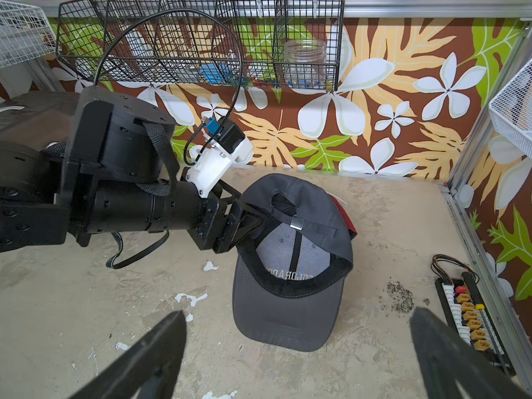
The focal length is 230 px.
The gap from the gripper tips to the strap at (x=297, y=223) is around 30.4 cm.
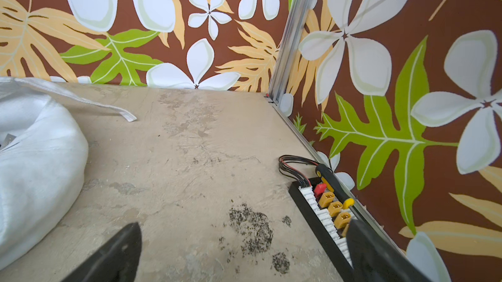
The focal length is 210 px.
The gap from the gripper tips to the white strap at (x=36, y=82) is around 29.5 cm.
